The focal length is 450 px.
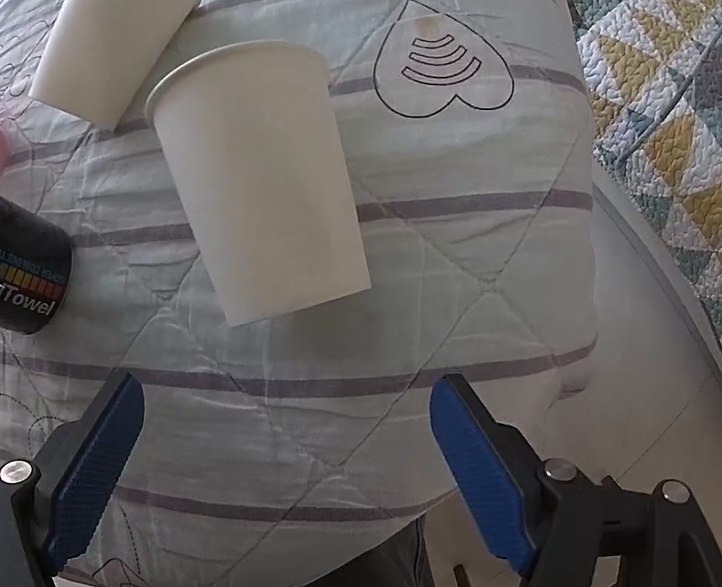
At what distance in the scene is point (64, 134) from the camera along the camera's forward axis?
213 millimetres

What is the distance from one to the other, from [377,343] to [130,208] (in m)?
0.137

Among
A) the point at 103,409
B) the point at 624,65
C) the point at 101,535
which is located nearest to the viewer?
the point at 103,409

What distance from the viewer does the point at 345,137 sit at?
189 millimetres

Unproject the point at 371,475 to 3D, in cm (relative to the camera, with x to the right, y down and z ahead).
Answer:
(0.6, 7.6, 18.0)

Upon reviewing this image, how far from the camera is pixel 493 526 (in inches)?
3.25

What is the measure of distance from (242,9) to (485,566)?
1.046 meters

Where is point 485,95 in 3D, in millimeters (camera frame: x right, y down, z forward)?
(58, -85, 182)

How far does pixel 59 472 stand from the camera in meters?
0.069

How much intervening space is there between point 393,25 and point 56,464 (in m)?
0.216

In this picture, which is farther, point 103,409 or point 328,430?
point 328,430

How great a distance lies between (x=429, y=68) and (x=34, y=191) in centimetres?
23.1

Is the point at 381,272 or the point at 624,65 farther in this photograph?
the point at 624,65

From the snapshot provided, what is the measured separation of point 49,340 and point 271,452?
0.450ft

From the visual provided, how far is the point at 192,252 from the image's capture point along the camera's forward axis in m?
0.195

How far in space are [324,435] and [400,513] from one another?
0.051 metres

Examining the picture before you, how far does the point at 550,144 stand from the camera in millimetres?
179

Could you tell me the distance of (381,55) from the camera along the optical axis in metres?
0.189

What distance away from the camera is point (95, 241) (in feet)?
0.667

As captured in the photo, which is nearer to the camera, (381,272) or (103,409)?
(103,409)

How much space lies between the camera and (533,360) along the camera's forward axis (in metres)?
0.180

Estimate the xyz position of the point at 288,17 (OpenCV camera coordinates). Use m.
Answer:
(-0.032, -0.139, 0.197)

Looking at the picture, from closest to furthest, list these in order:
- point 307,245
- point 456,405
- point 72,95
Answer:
point 456,405
point 307,245
point 72,95
